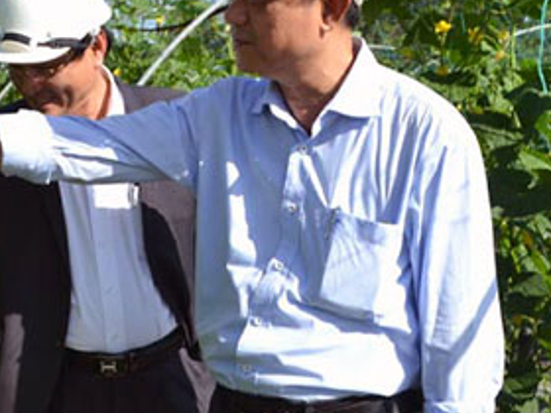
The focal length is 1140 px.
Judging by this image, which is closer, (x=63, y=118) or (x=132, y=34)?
(x=63, y=118)

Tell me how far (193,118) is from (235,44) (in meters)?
0.27

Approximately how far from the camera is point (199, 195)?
201 cm

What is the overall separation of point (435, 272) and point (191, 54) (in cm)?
355

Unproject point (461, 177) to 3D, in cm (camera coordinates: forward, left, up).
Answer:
(177, -28, 4)

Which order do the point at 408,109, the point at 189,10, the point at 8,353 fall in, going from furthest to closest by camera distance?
1. the point at 189,10
2. the point at 8,353
3. the point at 408,109

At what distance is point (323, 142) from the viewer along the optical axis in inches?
73.1

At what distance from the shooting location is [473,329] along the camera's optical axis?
1.75 metres

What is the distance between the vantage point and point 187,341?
2.52m

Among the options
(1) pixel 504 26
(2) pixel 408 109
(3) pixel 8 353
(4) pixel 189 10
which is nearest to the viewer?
(2) pixel 408 109

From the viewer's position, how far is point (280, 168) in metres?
1.91

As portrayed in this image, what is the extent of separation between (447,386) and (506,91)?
4.52 feet

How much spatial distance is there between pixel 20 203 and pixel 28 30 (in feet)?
1.25

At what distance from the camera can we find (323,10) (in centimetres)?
181

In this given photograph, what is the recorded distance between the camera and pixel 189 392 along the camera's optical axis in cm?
248

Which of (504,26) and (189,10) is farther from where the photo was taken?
(189,10)

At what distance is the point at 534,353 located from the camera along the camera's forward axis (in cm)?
314

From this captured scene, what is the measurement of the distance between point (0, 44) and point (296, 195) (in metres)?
0.91

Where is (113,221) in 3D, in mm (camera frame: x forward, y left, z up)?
(2455, 352, -32)

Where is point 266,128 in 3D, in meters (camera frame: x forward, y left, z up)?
(1.94, 0.02, 0.13)

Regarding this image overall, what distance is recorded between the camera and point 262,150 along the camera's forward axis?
1931 millimetres

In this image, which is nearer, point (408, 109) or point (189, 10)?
point (408, 109)

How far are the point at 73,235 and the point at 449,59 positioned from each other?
3.79ft
